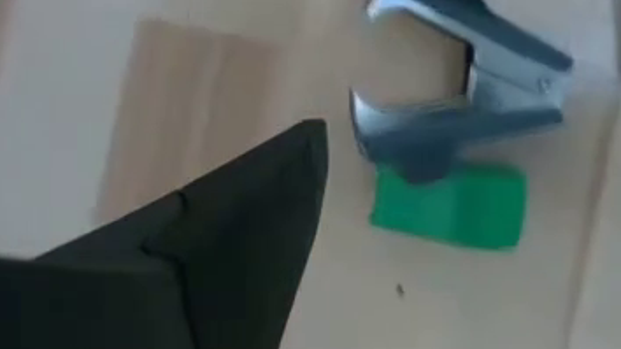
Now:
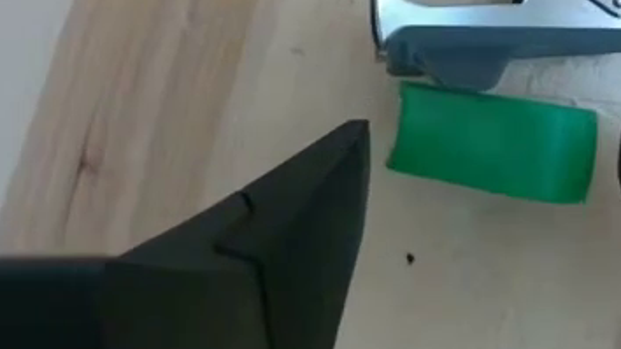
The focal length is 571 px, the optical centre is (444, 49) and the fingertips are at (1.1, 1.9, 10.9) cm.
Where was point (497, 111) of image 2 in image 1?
[450, 186]
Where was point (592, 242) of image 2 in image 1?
[532, 276]
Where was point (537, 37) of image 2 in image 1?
[479, 124]
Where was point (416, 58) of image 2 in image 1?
[388, 156]
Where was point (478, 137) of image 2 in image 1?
[437, 202]
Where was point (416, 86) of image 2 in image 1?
[389, 169]
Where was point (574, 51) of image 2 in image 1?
[509, 130]
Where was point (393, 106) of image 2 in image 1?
[372, 177]
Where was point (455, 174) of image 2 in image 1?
[421, 230]
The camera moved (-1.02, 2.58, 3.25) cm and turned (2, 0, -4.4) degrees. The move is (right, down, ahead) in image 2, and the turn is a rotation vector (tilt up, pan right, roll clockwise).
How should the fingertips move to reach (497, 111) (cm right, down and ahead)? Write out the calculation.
Match in image 1: (450, 186)
Lens distortion: small
With the camera's turn undone = (450, 186) rotated by (-2, 0, 4.4) degrees = (439, 207)
Parallax in y = 207 - 111 = 96 px
Pixels from centre = 207 - 49 = 158 px
Depth = (focal length * move down - pixels from centre * move ahead) / parallax = (571 * 2.58 - 158 * 3.25) / 96 = (1473.18 - 513.5) / 96 = 959.68 / 96 = 10.0 cm
Right of the camera = (x - centre x) * depth / focal length = (497 - 444) * 10.0 / 571 = 0.9 cm
Down from the camera = (y - centre y) * depth / focal length = (111 - 49) * 10.0 / 571 = 1.1 cm
Offset = (right, down, depth) - fingertips = (0.9, 1.1, 10.0) - (1.1, 1.9, 10.9) = (-0.2, -0.8, -0.9) cm
Would closing now pinch that exact spot? maybe
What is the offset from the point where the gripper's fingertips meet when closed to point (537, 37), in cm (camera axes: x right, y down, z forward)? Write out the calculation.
Match in image 1: (479, 124)
Lens distortion: small
With the camera's turn undone = (479, 124) rotated by (-2, 0, 4.4) degrees = (473, 147)
Parallax in y = 147 - 37 = 110 px
Pixels from centre = 147 - 49 = 98 px
Depth = (focal length * move down - pixels from centre * move ahead) / parallax = (571 * 2.58 - 98 * 3.25) / 110 = (1473.18 - 318.5) / 110 = 1154.68 / 110 = 10.5 cm
Right of the camera = (x - centre x) * depth / focal length = (537 - 444) * 10.5 / 571 = 1.7 cm
Down from the camera = (y - centre y) * depth / focal length = (37 - 49) * 10.5 / 571 = -0.2 cm
Offset = (right, down, depth) - fingertips = (1.7, -0.2, 10.5) - (1.1, 1.9, 10.9) = (0.6, -2.1, -0.4) cm
Would closing now pinch that exact spot? no
